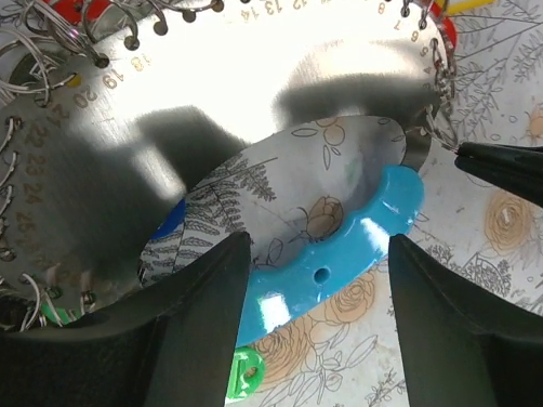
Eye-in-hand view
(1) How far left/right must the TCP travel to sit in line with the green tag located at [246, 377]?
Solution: Left by 1.1 inches
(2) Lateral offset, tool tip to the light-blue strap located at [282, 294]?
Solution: Left by 0.5 inches
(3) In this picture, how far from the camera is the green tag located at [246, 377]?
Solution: 6.5 inches
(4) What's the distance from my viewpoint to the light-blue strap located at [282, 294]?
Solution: 6.3 inches
